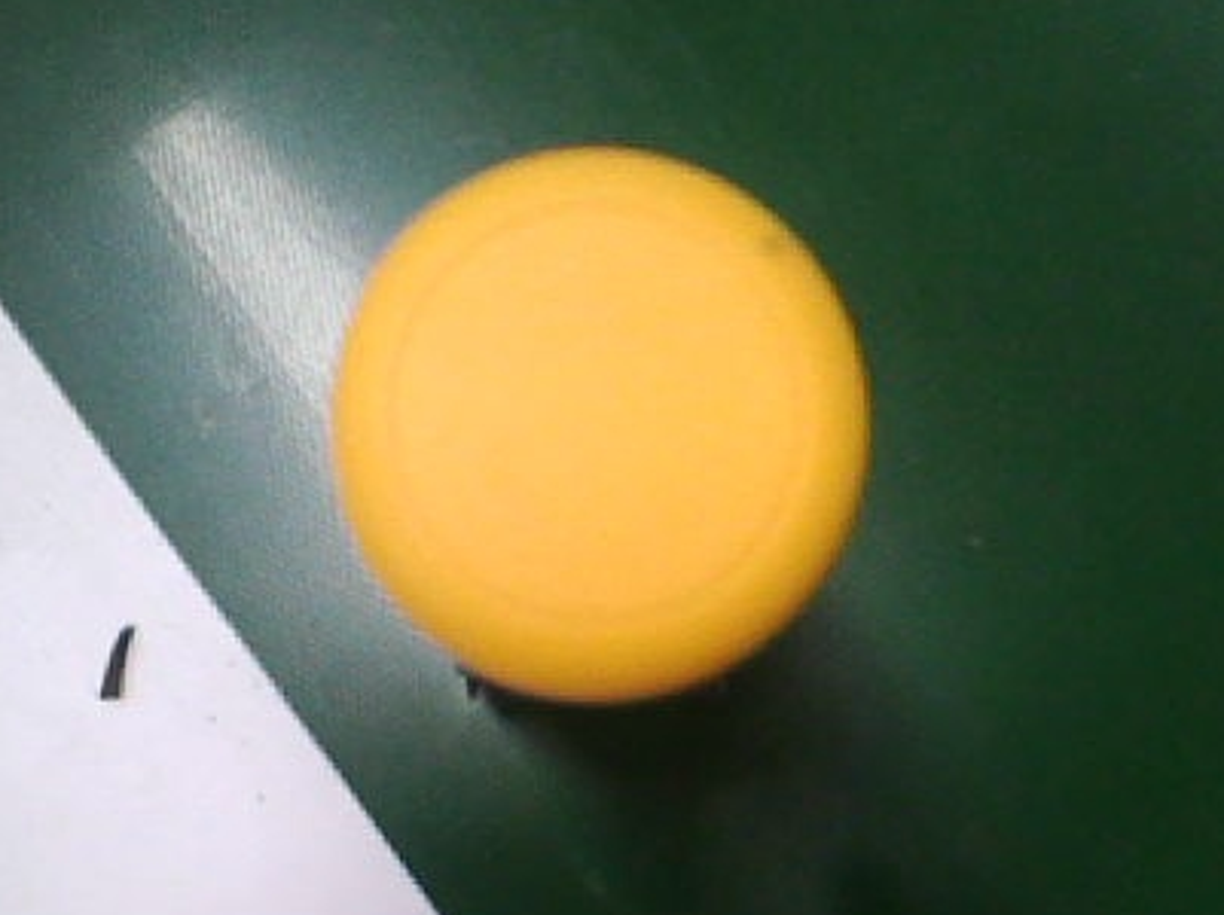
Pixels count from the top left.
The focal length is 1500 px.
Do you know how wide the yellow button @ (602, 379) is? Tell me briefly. About 3.0 cm across.
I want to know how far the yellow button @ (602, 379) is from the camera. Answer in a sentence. The yellow button @ (602, 379) sits about 8.1 cm away.
